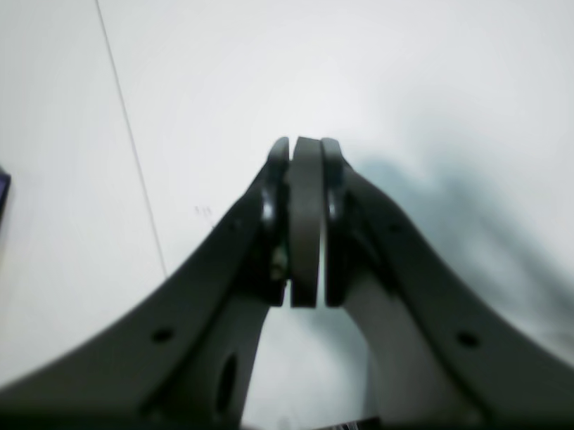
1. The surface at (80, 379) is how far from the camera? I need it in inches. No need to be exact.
2
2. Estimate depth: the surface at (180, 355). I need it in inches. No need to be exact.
2
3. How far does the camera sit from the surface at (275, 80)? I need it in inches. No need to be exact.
8
